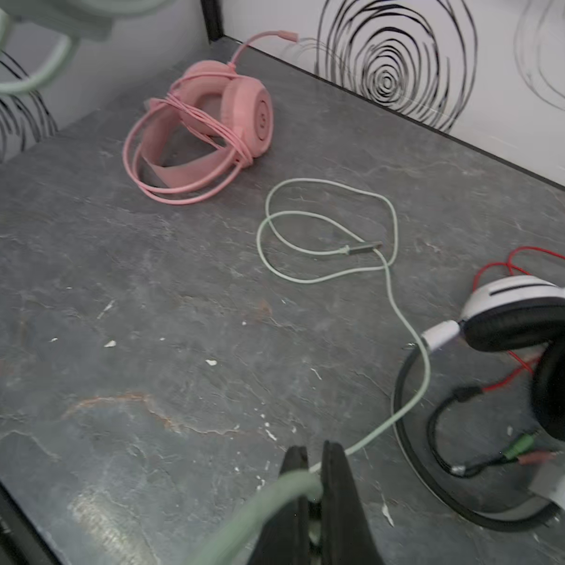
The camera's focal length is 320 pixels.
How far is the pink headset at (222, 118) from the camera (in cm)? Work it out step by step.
Physical size ≈ 15.7 cm
Edges: (185, 71), (255, 158)
Size in the image = √((255 − 185)² + (158 − 71)²) = 112 px
Depth = focal length × physical size / size in the image = 320 × 15.7 / 112 = 44.9 cm
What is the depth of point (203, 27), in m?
0.725
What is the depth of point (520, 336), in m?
0.306
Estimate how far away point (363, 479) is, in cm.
30.1
